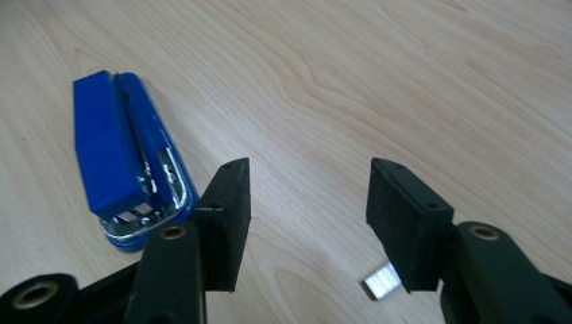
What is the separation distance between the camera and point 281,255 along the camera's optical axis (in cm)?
17.4

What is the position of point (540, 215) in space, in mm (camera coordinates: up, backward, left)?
(-33, -180, -158)

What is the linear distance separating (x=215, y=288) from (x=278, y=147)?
0.138m

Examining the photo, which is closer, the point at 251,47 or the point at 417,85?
the point at 417,85

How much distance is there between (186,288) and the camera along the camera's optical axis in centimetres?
5.2

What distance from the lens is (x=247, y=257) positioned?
17.4cm

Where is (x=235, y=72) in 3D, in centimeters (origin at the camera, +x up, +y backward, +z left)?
(7.3, -23.9, 4.1)

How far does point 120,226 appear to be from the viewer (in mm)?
160

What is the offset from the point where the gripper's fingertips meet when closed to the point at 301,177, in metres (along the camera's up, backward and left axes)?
(-0.004, -0.084, -0.002)

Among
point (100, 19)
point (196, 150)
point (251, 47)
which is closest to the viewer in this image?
point (196, 150)

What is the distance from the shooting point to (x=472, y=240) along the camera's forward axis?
64 mm

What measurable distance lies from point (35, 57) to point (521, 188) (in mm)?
389

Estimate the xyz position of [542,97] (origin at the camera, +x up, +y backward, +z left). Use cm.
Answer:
(4.8, -21.9, -19.4)

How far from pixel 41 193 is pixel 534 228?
31.7 centimetres

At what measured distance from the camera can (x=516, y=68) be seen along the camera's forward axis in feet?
0.764

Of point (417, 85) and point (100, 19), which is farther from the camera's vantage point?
point (100, 19)

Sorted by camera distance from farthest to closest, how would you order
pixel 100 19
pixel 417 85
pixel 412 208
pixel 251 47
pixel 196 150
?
1. pixel 100 19
2. pixel 251 47
3. pixel 417 85
4. pixel 196 150
5. pixel 412 208

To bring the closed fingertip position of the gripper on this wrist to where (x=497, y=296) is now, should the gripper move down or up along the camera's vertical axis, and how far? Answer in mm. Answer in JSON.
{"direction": "down", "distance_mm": 16}

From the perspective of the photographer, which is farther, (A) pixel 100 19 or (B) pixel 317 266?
(A) pixel 100 19

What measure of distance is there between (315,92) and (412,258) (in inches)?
6.77

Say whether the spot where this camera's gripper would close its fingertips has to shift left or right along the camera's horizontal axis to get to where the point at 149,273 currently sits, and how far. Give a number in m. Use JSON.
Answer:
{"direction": "left", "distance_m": 0.035}

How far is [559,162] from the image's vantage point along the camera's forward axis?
0.196m

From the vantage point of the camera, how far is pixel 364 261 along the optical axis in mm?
171

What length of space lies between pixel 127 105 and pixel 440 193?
22.0cm

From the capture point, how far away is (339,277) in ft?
0.550

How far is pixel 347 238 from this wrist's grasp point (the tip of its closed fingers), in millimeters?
81

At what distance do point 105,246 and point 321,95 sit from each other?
17.9cm
